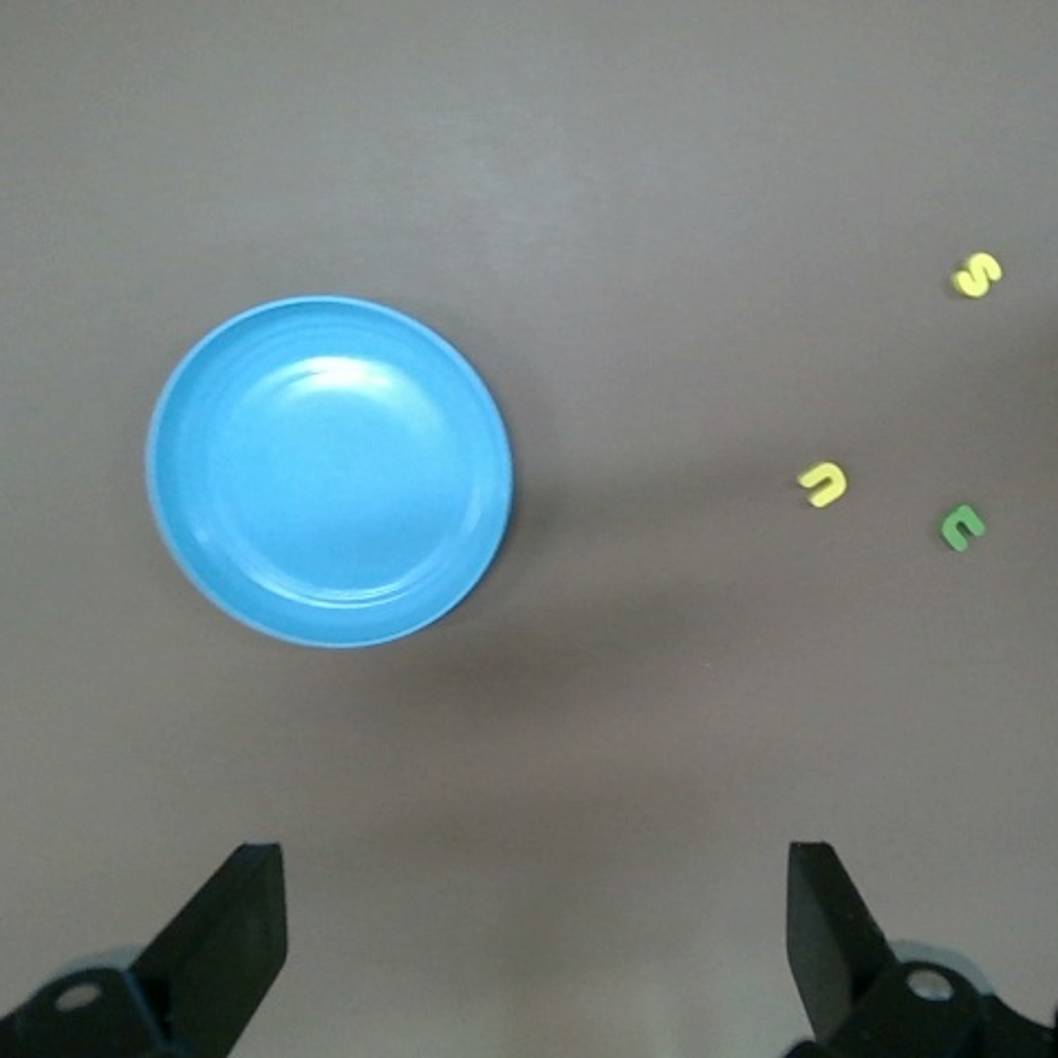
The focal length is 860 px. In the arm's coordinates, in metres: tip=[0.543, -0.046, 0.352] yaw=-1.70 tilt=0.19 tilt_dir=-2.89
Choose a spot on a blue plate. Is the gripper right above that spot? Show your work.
Blue plate: pixel (329, 463)
Where the gripper would land: (532, 487)
Gap right in the image ≈ -0.116 m
Gap up in the image ≈ 0.018 m
Image right, in the arm's axes = (cos(yaw), sin(yaw)) = (cos(-1.70), sin(-1.70)) = (-0.129, -0.992)
Image up, in the arm's axes = (-sin(yaw), cos(yaw)) = (0.992, -0.129)
Move = gap right × image right + gap up × image up = -0.116 × (-0.129, -0.992) + 0.018 × (0.992, -0.129) = (0.033, 0.113) m
Target = tip + move = (0.543, -0.046) + (0.033, 0.113) = (0.576, 0.067) m
Distance to move = √(0.033² + 0.113²) = 0.118 m
Lined up (within 0.02 m)? 0.118 ≥ 0.02, so no
